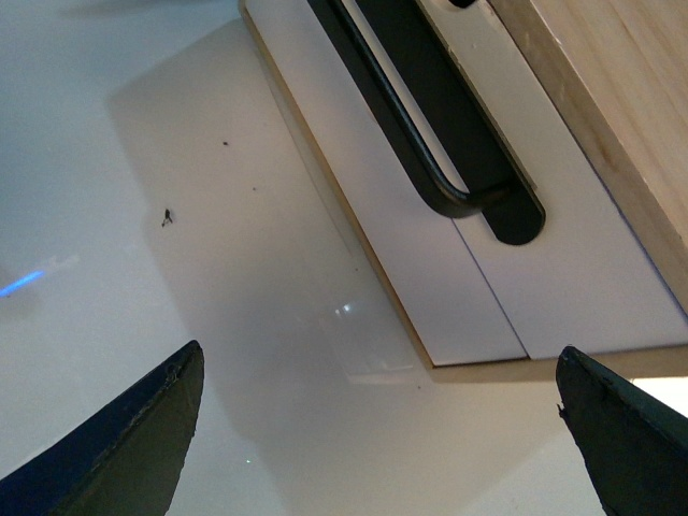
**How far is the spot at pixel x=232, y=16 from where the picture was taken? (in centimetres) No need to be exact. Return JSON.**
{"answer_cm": 36}

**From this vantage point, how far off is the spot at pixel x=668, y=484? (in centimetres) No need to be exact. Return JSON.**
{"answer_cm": 7}

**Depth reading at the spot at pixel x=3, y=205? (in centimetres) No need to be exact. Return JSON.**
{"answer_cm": 27}

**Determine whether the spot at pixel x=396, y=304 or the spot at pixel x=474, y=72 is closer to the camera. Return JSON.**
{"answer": "spot at pixel x=474, y=72"}

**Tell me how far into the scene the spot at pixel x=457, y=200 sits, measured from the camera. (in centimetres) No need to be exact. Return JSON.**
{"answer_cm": 16}

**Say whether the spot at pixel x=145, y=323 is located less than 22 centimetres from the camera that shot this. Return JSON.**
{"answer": false}

